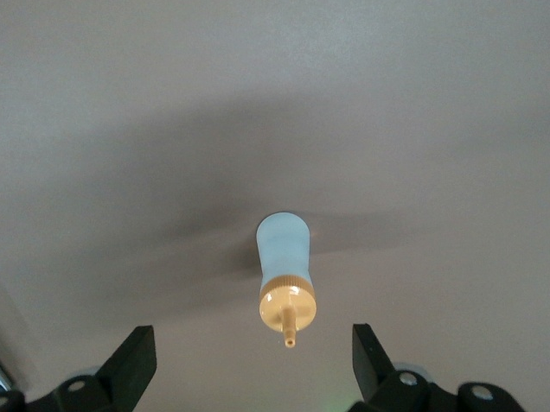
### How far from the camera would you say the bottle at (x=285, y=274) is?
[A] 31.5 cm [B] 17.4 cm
A

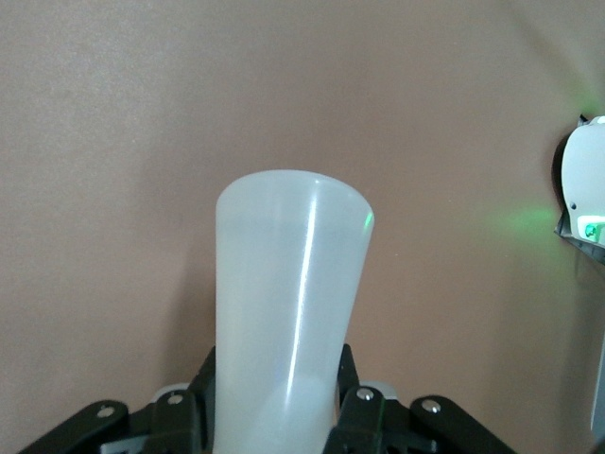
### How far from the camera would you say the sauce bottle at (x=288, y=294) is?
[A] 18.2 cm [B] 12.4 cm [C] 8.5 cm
B

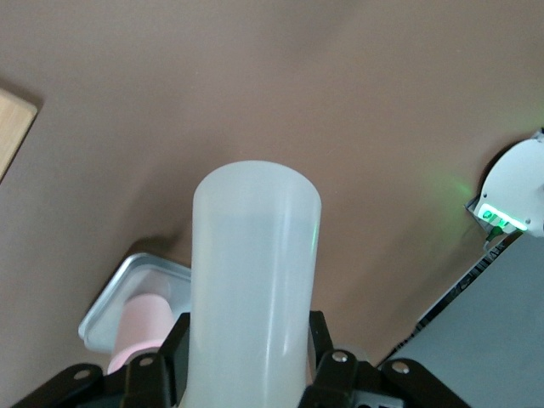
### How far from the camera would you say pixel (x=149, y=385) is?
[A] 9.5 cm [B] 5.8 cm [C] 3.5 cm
A

